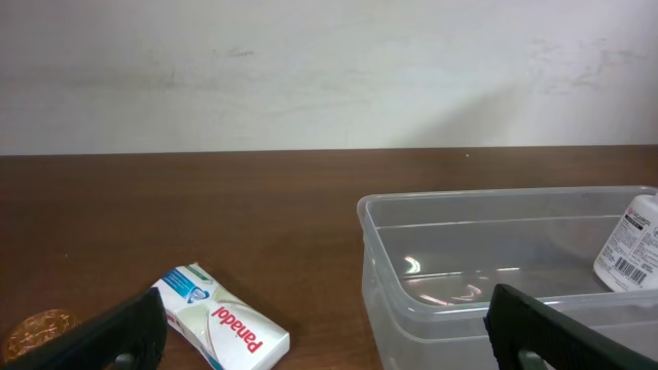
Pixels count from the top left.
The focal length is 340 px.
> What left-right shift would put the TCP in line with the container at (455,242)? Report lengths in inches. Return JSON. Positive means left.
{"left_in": -4.9}
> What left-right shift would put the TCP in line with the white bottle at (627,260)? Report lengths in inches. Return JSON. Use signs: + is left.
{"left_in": -11.3}
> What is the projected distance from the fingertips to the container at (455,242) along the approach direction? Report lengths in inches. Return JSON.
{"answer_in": 7.8}
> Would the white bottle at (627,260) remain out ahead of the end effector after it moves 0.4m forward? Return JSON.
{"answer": false}
